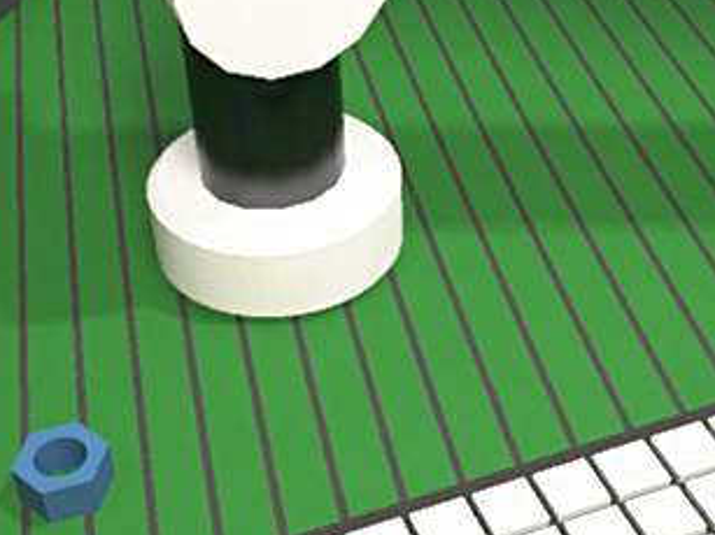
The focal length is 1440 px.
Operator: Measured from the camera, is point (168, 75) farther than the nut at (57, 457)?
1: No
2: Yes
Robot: 2
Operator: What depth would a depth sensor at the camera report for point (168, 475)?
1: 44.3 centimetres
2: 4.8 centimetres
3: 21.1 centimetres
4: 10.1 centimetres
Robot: 1
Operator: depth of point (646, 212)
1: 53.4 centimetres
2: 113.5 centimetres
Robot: 1
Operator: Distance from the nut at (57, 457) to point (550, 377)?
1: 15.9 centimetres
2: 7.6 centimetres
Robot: 1
